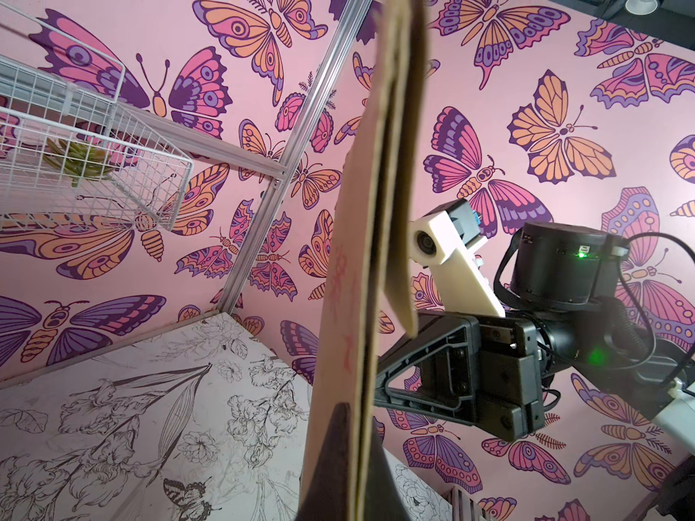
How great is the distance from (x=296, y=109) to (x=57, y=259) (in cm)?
52.6

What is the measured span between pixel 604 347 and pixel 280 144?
69.5 cm

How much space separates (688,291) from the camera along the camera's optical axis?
52.3 centimetres

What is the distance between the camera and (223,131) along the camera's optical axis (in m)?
0.563

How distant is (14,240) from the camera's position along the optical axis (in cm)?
37.6

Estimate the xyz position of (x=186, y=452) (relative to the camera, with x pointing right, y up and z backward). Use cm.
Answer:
(-25.3, -28.4, -47.3)

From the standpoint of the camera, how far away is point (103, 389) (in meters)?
0.490

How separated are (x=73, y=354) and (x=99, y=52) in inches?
18.34

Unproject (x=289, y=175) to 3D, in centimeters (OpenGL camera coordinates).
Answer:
(-14.9, 20.7, -75.8)

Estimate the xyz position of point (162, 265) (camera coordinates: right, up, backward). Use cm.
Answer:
(-37.5, -0.9, -60.3)

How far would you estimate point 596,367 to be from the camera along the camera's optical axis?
0.782 ft

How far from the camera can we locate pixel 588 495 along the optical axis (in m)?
0.596

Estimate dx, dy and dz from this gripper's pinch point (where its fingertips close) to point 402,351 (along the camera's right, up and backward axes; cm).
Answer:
(3.5, -0.9, -10.1)

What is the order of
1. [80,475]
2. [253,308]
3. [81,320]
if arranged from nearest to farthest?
[80,475]
[81,320]
[253,308]

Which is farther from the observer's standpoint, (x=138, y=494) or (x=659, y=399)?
(x=138, y=494)

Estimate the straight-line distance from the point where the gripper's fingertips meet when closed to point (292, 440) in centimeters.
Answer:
57.8

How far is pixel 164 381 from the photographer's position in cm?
55.7

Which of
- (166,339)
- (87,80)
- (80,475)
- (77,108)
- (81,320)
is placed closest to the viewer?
(77,108)

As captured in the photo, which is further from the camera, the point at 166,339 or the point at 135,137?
the point at 166,339

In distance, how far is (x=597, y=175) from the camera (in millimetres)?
555

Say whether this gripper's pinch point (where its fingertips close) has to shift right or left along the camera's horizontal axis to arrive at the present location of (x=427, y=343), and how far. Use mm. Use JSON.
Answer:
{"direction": "right", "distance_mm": 51}

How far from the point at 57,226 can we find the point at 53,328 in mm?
172

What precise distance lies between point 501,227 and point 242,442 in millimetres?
641

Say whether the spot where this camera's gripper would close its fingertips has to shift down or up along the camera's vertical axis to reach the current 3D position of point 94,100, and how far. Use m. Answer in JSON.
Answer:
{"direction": "up", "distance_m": 0.220}

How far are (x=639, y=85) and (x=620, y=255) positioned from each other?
53.7cm

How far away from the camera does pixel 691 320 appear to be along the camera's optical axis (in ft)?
1.720

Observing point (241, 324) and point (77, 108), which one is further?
point (241, 324)
